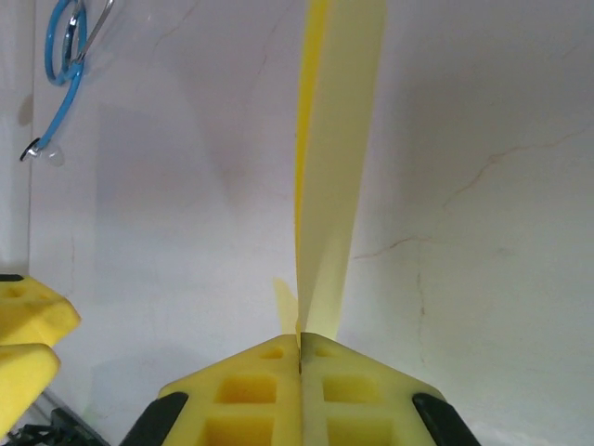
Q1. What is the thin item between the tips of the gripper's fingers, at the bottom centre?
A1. A folded yellow paper-like item

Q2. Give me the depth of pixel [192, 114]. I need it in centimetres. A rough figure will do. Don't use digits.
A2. thirty centimetres

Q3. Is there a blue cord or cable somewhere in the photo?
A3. Yes, there is a blue cord in the photo.

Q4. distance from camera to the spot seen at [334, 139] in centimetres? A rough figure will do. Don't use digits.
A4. twenty-one centimetres

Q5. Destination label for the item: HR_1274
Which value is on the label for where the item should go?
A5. HR_1274

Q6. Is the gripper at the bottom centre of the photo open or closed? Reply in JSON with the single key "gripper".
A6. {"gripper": "closed"}

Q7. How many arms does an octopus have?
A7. An octopus has eight arms.

